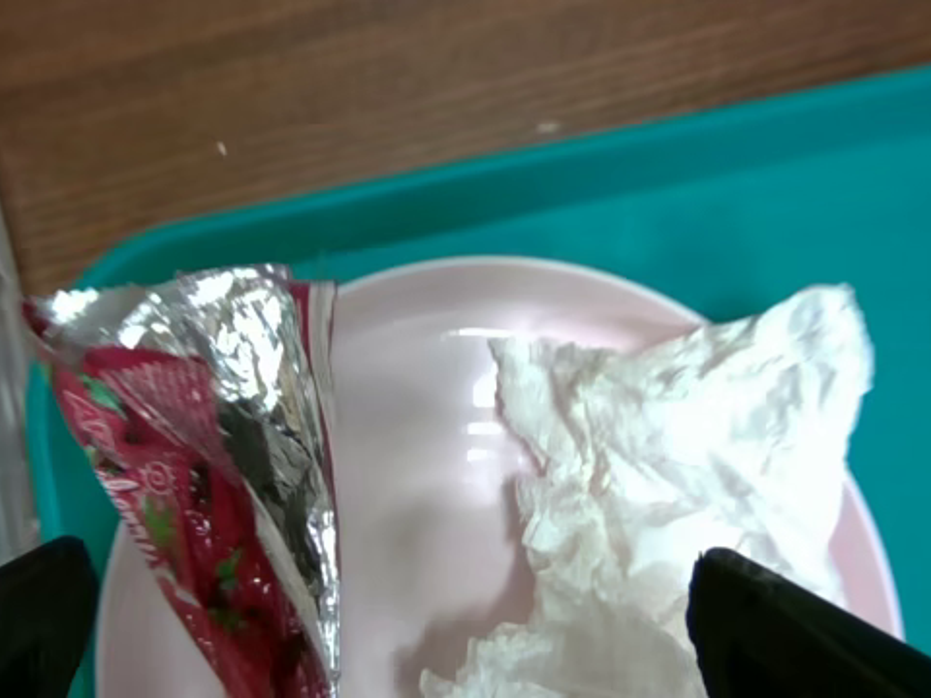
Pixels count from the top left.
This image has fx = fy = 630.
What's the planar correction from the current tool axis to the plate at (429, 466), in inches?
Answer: 0.4 inches right, 1.0 inches down
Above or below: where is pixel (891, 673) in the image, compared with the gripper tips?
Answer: below
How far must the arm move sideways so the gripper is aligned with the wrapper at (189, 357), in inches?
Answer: 1.5 inches left
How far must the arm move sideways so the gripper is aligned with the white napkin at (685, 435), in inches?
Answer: 2.6 inches right
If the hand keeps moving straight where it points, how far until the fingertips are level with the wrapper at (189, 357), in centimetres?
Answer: 3.8 centimetres
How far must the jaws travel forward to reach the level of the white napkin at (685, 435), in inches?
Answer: 1.8 inches
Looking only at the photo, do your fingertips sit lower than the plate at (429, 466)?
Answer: yes
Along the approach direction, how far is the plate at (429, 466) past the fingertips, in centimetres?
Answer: 6.2 centimetres
